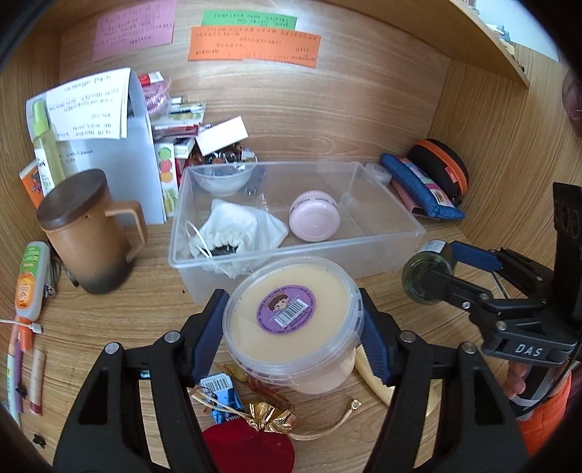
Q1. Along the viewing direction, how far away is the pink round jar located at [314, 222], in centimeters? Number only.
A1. 26.0

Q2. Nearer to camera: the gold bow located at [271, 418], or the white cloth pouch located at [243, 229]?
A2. gold bow

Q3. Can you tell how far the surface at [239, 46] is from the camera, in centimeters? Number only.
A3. 24.6

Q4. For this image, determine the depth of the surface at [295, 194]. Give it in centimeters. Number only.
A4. 33.8

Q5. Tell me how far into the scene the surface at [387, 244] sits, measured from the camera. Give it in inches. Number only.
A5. 8.6

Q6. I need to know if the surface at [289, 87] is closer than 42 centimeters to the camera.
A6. yes

